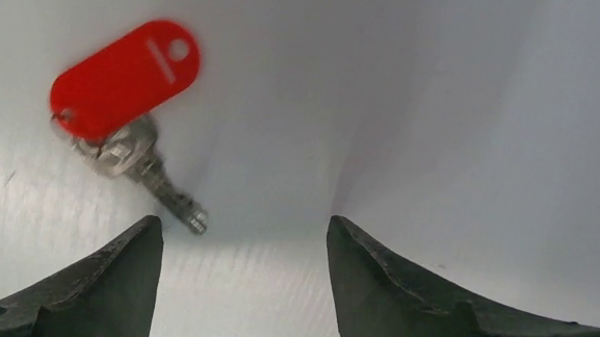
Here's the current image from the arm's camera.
finger-to-red key at (142,69) gap: 0.059 m
